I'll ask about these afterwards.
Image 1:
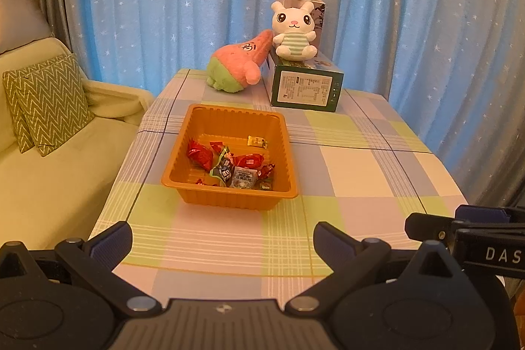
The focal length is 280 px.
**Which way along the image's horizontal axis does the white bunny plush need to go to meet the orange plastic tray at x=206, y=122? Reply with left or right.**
left

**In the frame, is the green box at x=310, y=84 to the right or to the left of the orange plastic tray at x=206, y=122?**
right

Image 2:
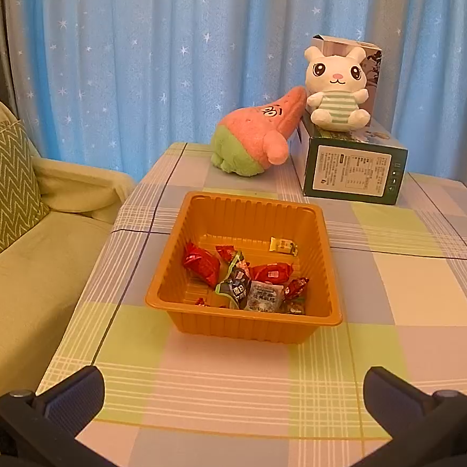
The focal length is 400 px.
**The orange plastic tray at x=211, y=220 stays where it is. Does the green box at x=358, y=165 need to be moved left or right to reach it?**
left

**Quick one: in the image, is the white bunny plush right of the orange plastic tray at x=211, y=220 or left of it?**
right

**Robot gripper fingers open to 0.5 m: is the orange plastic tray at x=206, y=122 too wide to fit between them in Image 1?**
No

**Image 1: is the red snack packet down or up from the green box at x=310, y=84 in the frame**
down

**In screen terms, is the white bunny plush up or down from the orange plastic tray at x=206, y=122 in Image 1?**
up

